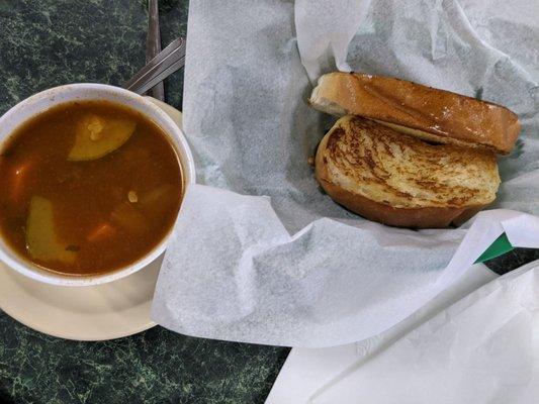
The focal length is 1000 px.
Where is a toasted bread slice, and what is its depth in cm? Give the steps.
Position in the image: (419, 110)
Opposite edges: (316, 88), (518, 134)
Apparent size = sqrt((518 - 316)^2 + (134 - 88)^2) = 207 px
Physical size ≈ 12.4 cm
Depth = focal length * physical size / apparent size = 1000 * 12.4 / 207 = 59.9 cm
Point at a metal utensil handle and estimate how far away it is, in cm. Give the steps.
Position in the image: (159, 68)
Opposite edges: (130, 90), (184, 45)
Apparent size = sqrt((184 - 130)^2 + (90 - 45)^2) = 70 px
Physical size ≈ 4.5 cm
Depth = focal length * physical size / apparent size = 1000 * 4.5 / 70 = 64.3 cm
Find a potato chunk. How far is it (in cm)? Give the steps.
Position in the image: (99, 136)
Opposite edges: (68, 156), (135, 122)
Apparent size = sqrt((135 - 68)^2 + (156 - 122)^2) = 75 px
Physical size ≈ 4.5 cm
Depth = focal length * physical size / apparent size = 1000 * 4.5 / 75 = 60.0 cm
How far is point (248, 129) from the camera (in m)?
0.60
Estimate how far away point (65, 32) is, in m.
0.66
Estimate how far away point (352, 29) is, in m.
0.61
